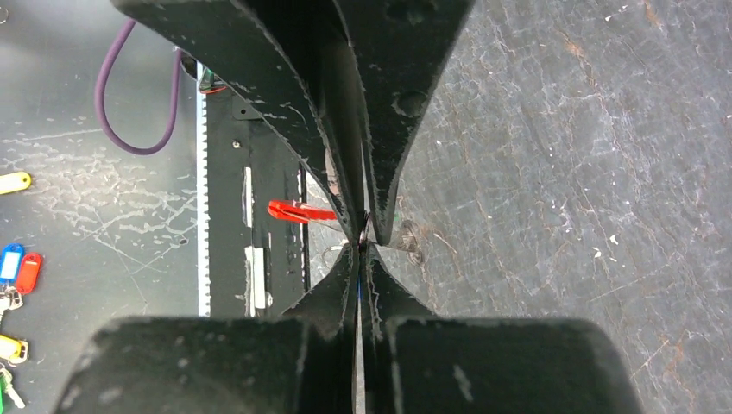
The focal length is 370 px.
(1) What is the distance between the camera and the spot at pixel (621,155)? Give it in centimetres.
Solution: 42.9 centimetres.
(2) What is the distance between the camera and the spot at pixel (650,228)? Give it in centimetres.
Solution: 41.9 centimetres.
(3) What is the distance between the camera and the spot at pixel (61,317)? Give it in centimetres.
Solution: 44.2 centimetres.
(4) What is the distance between the camera and the spot at pixel (648,203)? Give it in centimetres.
Solution: 42.2 centimetres.
(5) What is the distance between the camera and the spot at pixel (704,97)? Give it in centimetres.
Solution: 43.0 centimetres.
(6) What is the distance between the camera and the spot at pixel (703,287)? Give it in centimetres.
Solution: 41.0 centimetres.
(7) please estimate depth for the spot at pixel (29,20)
Give it in centimetres.
Solution: 48.5 centimetres.
